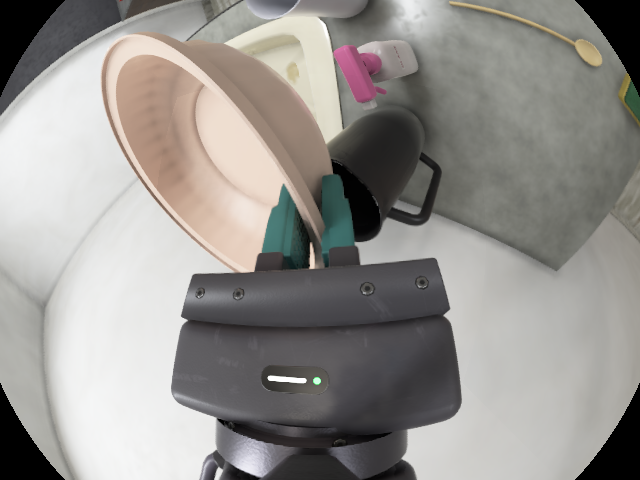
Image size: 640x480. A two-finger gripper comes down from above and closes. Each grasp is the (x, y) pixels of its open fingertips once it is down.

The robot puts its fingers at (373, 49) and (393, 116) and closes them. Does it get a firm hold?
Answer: No

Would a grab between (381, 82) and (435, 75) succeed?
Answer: No

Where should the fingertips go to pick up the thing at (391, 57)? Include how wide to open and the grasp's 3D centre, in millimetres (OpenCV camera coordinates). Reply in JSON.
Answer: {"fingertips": [[334, 59], [393, 81]], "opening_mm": 82, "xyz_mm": [51, -206, 192]}

